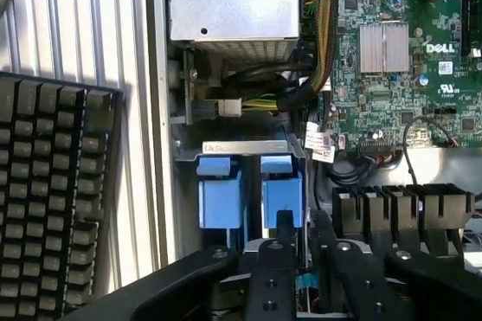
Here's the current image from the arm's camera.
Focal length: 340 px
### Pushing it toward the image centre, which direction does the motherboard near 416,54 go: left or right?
left

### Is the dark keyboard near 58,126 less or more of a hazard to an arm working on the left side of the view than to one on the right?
more

